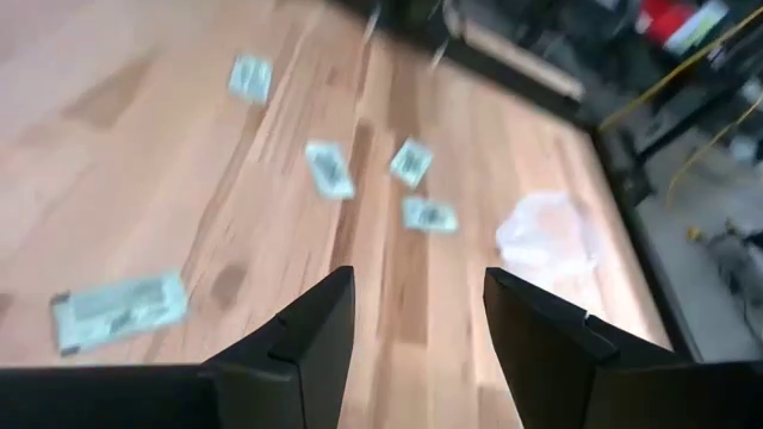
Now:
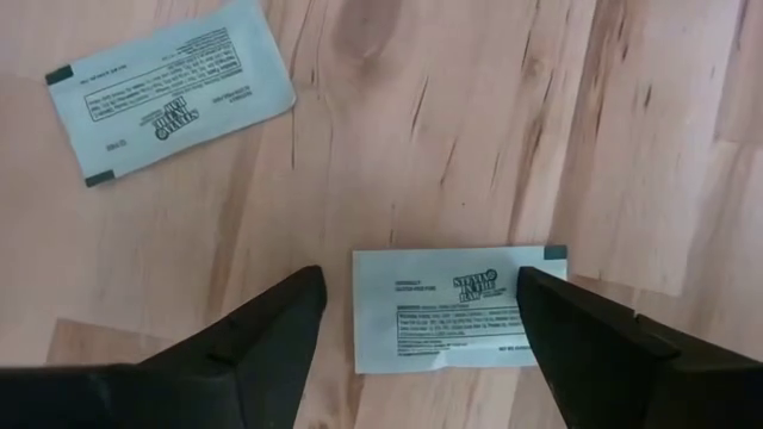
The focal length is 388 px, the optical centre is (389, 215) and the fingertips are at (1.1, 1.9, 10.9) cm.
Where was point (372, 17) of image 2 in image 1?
[230, 282]
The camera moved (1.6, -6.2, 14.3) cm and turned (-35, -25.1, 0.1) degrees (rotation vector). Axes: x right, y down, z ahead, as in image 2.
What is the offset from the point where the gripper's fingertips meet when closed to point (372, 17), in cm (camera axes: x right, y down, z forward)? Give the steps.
Match in image 1: (230, 282)
Lens distortion: small, but the point shifts too little to triangulate reliably
Estimated depth ≈ 10.7 cm
Right of the camera = (x − centre x) × depth ÷ focal length = (372 − 389) × 10.7 ÷ 388 = -0.5 cm
Down from the camera = (y − centre y) × depth ÷ focal length = (17 − 215) × 10.7 ÷ 388 = -5.5 cm
Offset = (right, down, depth) − fingertips = (-0.5, -5.5, 10.7) − (1.1, 1.9, 10.9) = (-1.6, -7.4, -0.2) cm
Is that point where the fingertips would close? no
